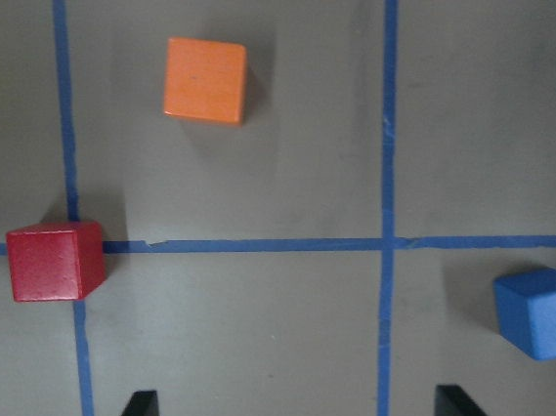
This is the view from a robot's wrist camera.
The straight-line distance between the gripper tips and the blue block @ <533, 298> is 0.237 m.
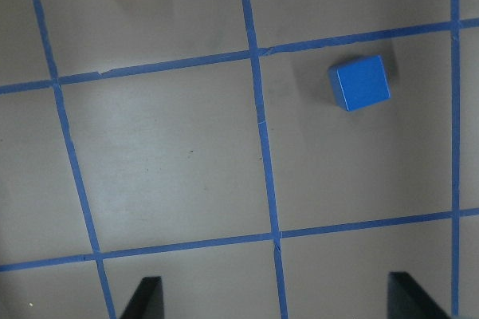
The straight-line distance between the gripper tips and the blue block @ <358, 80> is 0.294 m.
